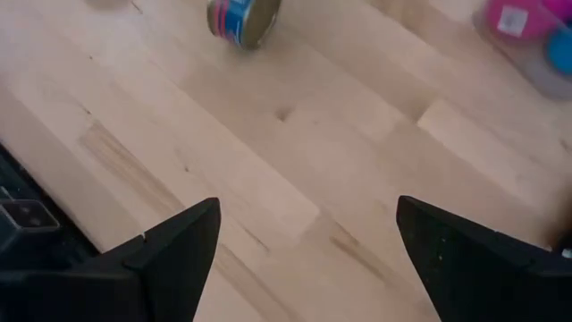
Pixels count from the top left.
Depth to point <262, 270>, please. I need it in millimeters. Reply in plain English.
Point <262, 270> sits 294mm from the camera.
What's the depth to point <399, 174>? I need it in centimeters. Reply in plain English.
The camera sees point <399, 174> at a depth of 30.6cm.
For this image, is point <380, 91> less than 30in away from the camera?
yes
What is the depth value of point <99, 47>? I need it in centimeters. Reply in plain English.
The distance between the lens and point <99, 47> is 37.3cm.
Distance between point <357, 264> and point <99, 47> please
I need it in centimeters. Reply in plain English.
Point <99, 47> lies at a distance from point <357, 264> of about 40.9cm.
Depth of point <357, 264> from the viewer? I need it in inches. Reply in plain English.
The distance between the lens and point <357, 264> is 11.4in.
